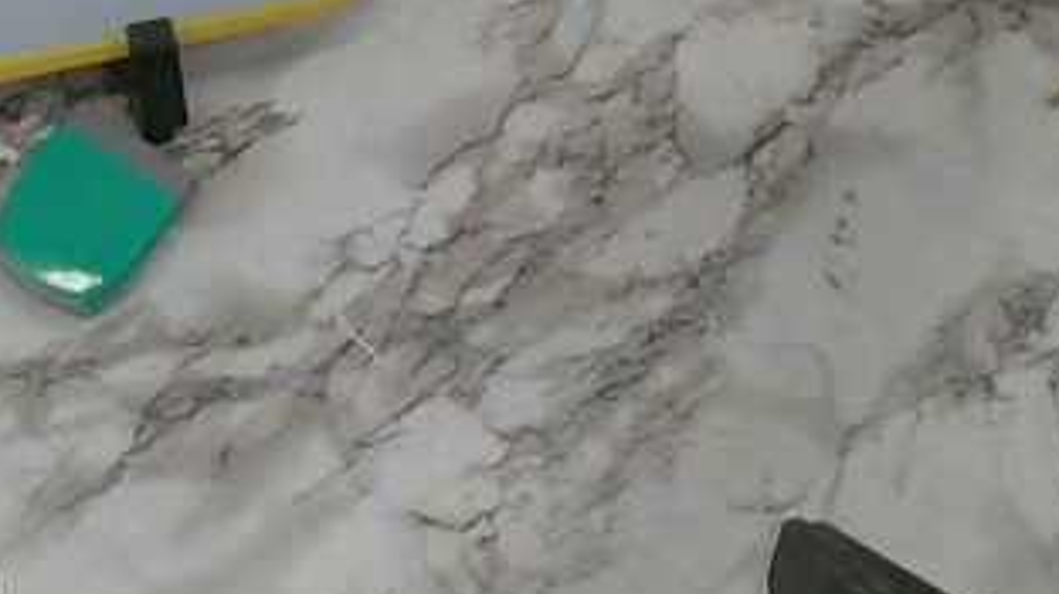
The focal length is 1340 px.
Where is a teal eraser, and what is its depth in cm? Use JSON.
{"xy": [100, 198], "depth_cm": 38.2}
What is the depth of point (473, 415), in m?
0.424
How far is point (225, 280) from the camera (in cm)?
41.0
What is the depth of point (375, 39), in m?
0.448
